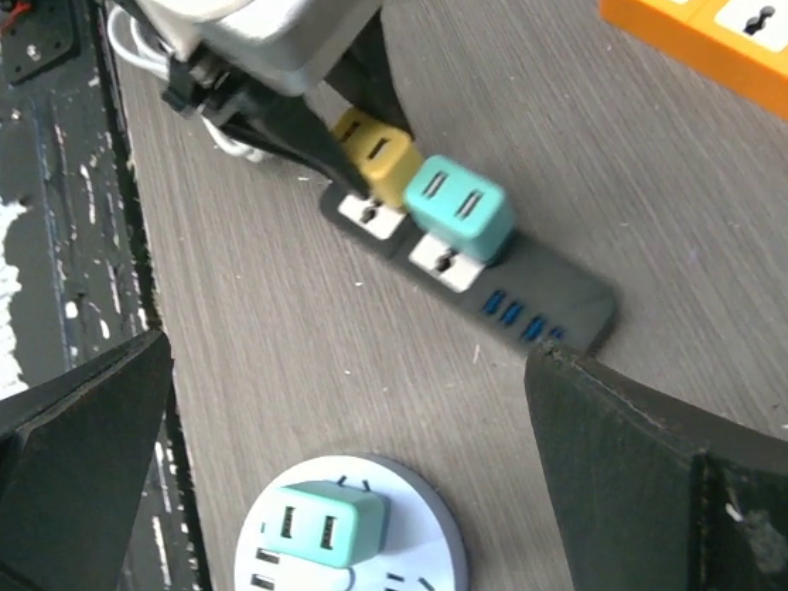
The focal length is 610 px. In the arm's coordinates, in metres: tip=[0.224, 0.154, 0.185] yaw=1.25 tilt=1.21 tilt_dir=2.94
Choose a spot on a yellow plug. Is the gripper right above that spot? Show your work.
Yellow plug: at (381, 147)
Where the gripper would land: (453, 413)
Gap right in the image ≈ -0.015 m
Gap up in the image ≈ 0.111 m
Image right, in the arm's axes = (cos(yaw), sin(yaw)) = (cos(1.25), sin(1.25)) = (0.315, 0.949)
Image up, in the arm's axes = (-sin(yaw), cos(yaw)) = (-0.949, 0.315)
Move = gap right * image right + gap up * image up = -0.015 * (0.315, 0.949) + 0.111 * (-0.949, 0.315) = (-0.110, 0.021) m
Target = tip + move = (0.224, 0.154) + (-0.110, 0.021) = (0.114, 0.175) m
Length of the move = sqrt((-0.110)^2 + 0.021^2) = 0.112 m
Lined up (within 0.02 m)? 0.112 >= 0.02, so no
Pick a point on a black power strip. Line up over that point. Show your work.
Black power strip: at (539, 301)
Where the gripper would land: (453, 413)
Gap right in the image ≈ 0.047 m
Gap up in the image ≈ 0.049 m
Image right, in the arm's axes = (cos(yaw), sin(yaw)) = (cos(1.25), sin(1.25)) = (0.315, 0.949)
Image up, in the arm's axes = (-sin(yaw), cos(yaw)) = (-0.949, 0.315)
Move = gap right * image right + gap up * image up = 0.047 * (0.315, 0.949) + 0.049 * (-0.949, 0.315) = (-0.032, 0.060) m
Target = tip + move = (0.224, 0.154) + (-0.032, 0.060) = (0.192, 0.214) m
Length of the move = sqrt((-0.032)^2 + 0.060^2) = 0.068 m
Lined up to begin with (within 0.02 m)? 0.068 >= 0.02, so no
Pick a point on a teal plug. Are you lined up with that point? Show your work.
Teal plug: at (326, 518)
Where the gripper would land: (453, 413)
Gap right in the image ≈ -0.041 m
Gap up in the image ≈ -0.046 m
Image right, in the arm's axes = (cos(yaw), sin(yaw)) = (cos(1.25), sin(1.25)) = (0.315, 0.949)
Image up, in the arm's axes = (-sin(yaw), cos(yaw)) = (-0.949, 0.315)
Move = gap right * image right + gap up * image up = -0.041 * (0.315, 0.949) + (-0.046) * (-0.949, 0.315) = (0.031, -0.053) m
Target = tip + move = (0.224, 0.154) + (0.031, -0.053) = (0.255, 0.101) m
Length of the move = sqrt(0.031^2 + (-0.053)^2) = 0.061 m
Lined up (within 0.02 m)? 0.061 >= 0.02, so no
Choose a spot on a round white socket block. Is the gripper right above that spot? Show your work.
Round white socket block: at (413, 574)
Where the gripper would land: (453, 413)
Gap right in the image ≈ -0.016 m
Gap up in the image ≈ -0.072 m
Image right, in the arm's axes = (cos(yaw), sin(yaw)) = (cos(1.25), sin(1.25)) = (0.315, 0.949)
Image up, in the arm's axes = (-sin(yaw), cos(yaw)) = (-0.949, 0.315)
Move = gap right * image right + gap up * image up = -0.016 * (0.315, 0.949) + (-0.072) * (-0.949, 0.315) = (0.063, -0.038) m
Target = tip + move = (0.224, 0.154) + (0.063, -0.038) = (0.287, 0.116) m
Length of the move = sqrt(0.063^2 + (-0.038)^2) = 0.074 m
Lined up (within 0.02 m)? 0.074 >= 0.02, so no
